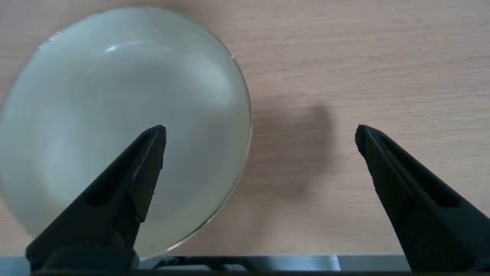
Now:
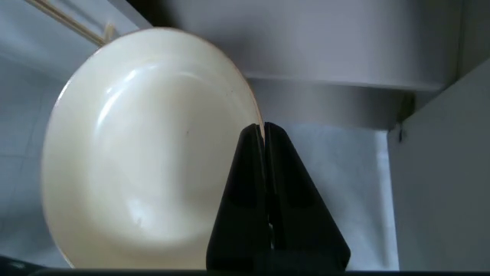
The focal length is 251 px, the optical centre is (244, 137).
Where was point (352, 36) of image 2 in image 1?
hidden
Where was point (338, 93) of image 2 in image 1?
hidden
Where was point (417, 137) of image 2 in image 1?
hidden
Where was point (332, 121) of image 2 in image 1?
hidden
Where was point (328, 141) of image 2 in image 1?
hidden
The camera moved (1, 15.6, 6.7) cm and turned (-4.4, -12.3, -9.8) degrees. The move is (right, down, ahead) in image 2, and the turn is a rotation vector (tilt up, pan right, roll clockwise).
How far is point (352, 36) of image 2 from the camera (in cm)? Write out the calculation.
Same point in image 1: hidden, so can't triangulate
Estimated depth ≈ 39.9 cm
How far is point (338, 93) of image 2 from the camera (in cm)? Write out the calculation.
Same point in image 1: hidden, so can't triangulate
Estimated depth ≈ 70.5 cm
